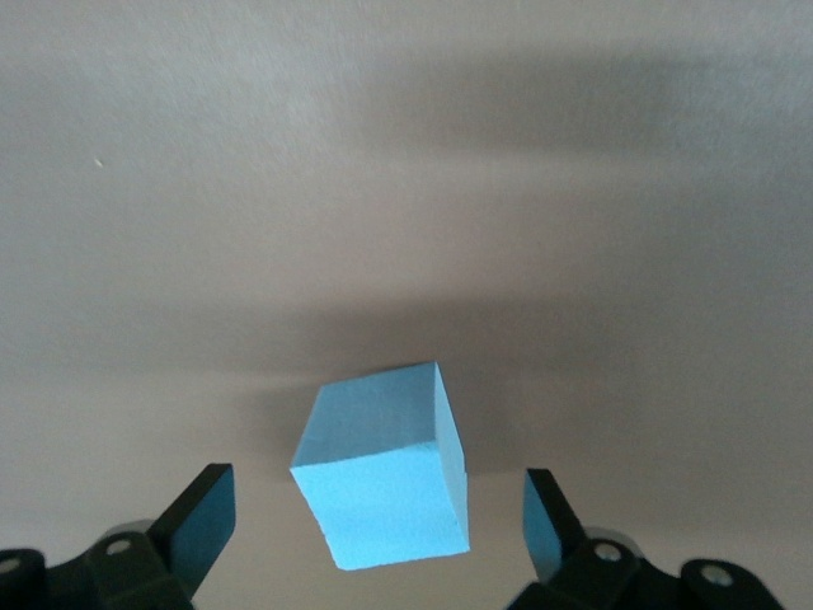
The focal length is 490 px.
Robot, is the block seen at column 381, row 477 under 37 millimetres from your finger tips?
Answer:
Yep.
